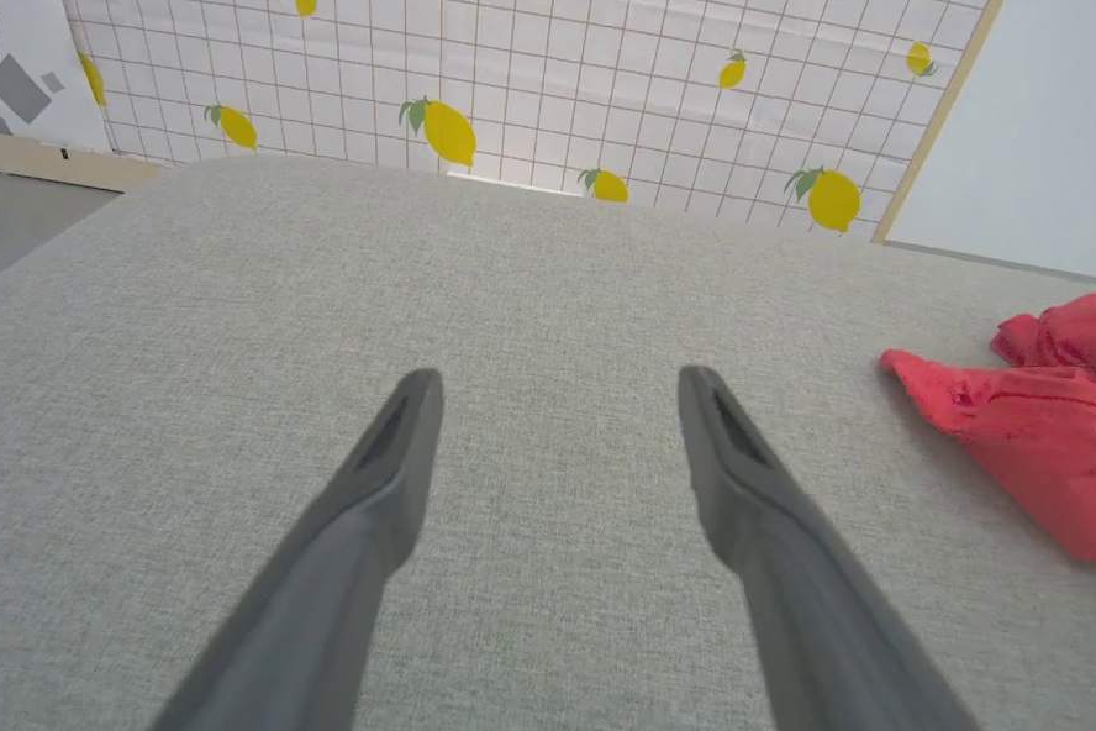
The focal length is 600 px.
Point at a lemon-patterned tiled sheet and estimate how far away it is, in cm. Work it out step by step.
Position in the image: (693, 67)
Opposite edges: (94, 79), (949, 79)
Size in pixels = 949 - 94 = 855 px
Real size ≈ 124.3 cm
Depth = focal length * real size / size in pixels = 600 * 124.3 / 855 = 87.2 cm
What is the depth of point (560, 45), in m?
0.81
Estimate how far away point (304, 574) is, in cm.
6.7
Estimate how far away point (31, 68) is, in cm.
89.9
